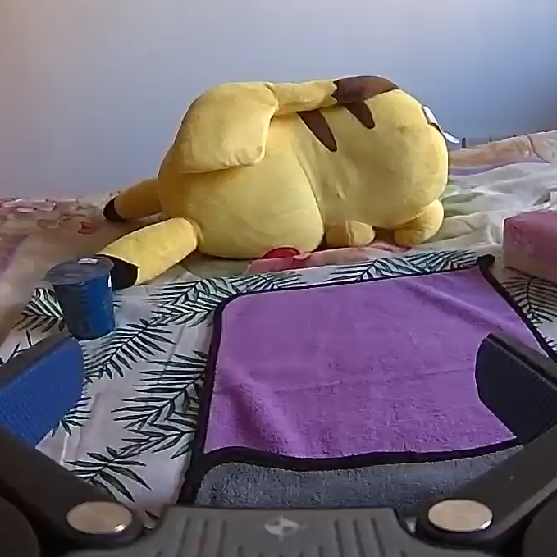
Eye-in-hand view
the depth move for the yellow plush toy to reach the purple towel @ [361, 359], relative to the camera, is closer
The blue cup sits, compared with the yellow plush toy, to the left in the photo.
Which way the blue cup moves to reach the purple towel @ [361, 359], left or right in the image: right.
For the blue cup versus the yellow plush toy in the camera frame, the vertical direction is down.
